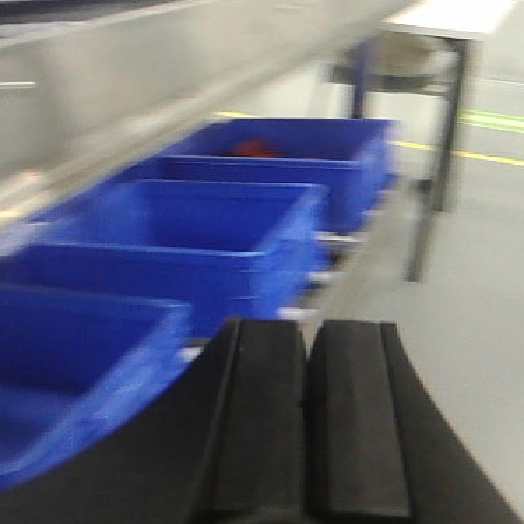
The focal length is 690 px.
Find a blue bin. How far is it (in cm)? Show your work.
Position in the image: (324, 148)
Edge pixels: (133, 175), (389, 175)
Span in pixels = 389 - 133 = 256 px
True span ≈ 60.9 cm
Distance from the camera = focal length × true span / span in pixels = 690 × 60.9 / 256 = 164.1 cm
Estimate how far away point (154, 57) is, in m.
0.548
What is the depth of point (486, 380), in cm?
166.0
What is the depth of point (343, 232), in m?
1.517
